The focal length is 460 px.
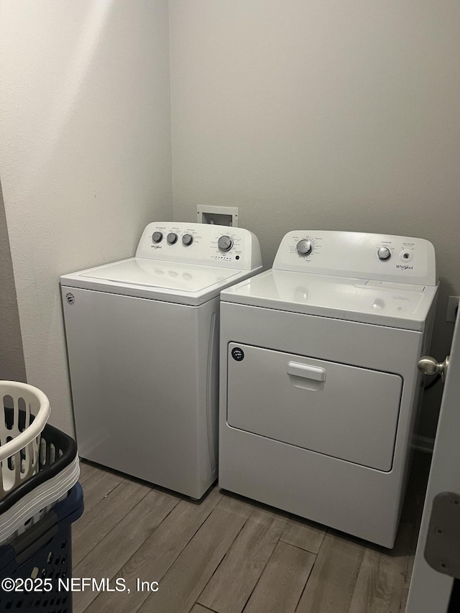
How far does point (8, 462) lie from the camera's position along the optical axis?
1.20m

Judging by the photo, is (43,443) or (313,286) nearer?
(43,443)

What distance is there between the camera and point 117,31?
182 centimetres

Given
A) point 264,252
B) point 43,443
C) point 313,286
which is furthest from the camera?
point 264,252

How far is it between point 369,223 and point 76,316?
1.23 metres

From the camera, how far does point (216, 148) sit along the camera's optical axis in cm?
215

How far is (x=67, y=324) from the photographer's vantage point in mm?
1757

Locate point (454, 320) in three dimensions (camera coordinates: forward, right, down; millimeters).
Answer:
(1785, 870, 53)

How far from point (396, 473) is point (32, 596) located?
1015mm

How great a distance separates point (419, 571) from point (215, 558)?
1.10 m

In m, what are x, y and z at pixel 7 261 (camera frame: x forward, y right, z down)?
(1.51, -0.73, -0.15)

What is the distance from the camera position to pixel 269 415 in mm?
1556

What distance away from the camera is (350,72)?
1.82 m

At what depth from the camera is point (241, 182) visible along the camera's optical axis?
213cm

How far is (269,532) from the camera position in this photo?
1.56 meters

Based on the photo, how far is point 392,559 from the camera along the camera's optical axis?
1.45 meters

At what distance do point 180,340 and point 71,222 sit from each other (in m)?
0.63

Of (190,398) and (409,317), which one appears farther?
(190,398)

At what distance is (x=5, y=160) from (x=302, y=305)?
1.03m

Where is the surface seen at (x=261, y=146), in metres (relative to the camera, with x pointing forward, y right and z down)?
(2.05, 0.14, -0.71)

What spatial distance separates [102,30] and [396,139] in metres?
1.20

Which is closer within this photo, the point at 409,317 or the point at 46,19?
the point at 409,317

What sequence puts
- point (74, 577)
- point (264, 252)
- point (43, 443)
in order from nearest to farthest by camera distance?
point (43, 443) < point (74, 577) < point (264, 252)
